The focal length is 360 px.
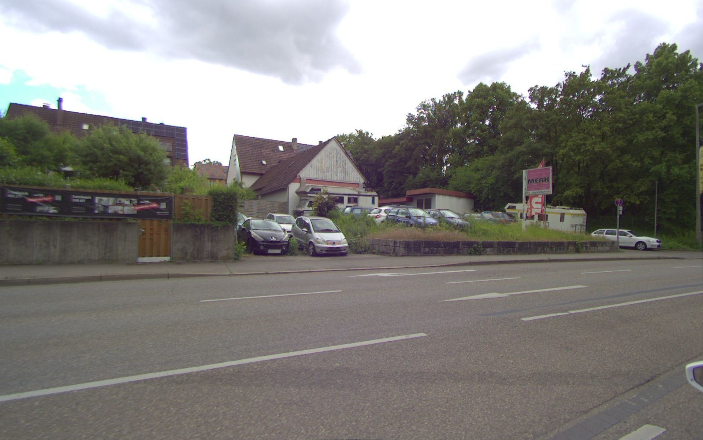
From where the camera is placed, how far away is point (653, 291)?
822 cm

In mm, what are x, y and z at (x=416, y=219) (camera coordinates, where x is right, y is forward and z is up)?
(3146, 18170, 149)

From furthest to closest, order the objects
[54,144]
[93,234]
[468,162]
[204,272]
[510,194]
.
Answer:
[468,162] → [510,194] → [54,144] → [93,234] → [204,272]

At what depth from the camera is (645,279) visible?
10.2 metres

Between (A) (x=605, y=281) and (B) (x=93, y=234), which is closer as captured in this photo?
(A) (x=605, y=281)

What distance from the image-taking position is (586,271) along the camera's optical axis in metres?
11.6

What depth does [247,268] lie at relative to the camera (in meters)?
10.5

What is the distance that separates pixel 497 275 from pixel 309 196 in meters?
20.0

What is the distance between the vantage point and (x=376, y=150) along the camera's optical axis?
2355 inches

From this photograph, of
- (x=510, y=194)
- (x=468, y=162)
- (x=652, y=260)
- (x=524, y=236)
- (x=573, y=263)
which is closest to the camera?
(x=573, y=263)

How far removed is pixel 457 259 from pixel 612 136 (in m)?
26.6

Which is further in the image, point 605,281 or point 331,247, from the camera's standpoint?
point 331,247

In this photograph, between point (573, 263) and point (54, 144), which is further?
point (54, 144)

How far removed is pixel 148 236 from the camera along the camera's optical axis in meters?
11.6

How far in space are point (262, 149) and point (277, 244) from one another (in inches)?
1496

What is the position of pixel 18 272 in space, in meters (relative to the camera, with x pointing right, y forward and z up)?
(-7.49, 8.03, -1.06)

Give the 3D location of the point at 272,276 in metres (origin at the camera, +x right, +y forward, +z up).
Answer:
(-2.14, 9.45, -1.35)

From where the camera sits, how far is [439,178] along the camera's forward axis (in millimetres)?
49774

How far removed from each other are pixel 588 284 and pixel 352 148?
6085 centimetres

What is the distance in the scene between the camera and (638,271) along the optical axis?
1194cm

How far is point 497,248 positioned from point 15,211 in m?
18.4

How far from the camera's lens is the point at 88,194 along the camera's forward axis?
10.9 meters

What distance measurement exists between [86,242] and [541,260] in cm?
1668
